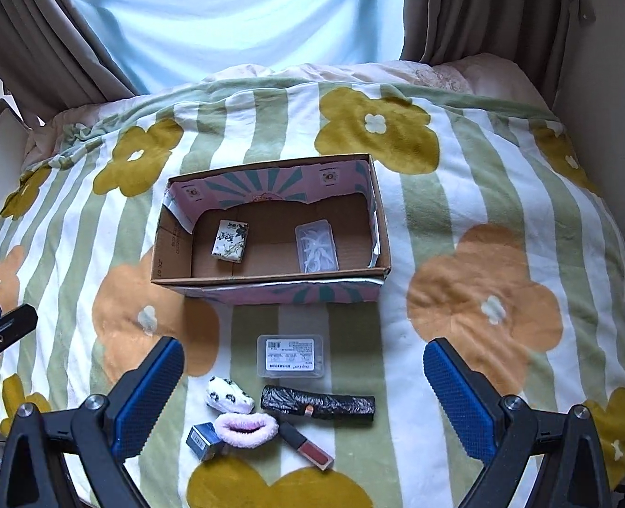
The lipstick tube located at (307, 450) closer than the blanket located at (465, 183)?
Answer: Yes
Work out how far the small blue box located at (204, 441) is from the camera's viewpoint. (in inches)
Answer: Depth: 11.0 inches.
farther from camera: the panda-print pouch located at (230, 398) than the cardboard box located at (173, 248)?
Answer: No
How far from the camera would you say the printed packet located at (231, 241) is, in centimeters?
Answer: The printed packet located at (231, 241) sits about 43.7 centimeters away.
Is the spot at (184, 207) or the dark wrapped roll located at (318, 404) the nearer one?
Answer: The dark wrapped roll located at (318, 404) is nearer.
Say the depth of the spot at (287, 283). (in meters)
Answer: Around 0.335 meters.
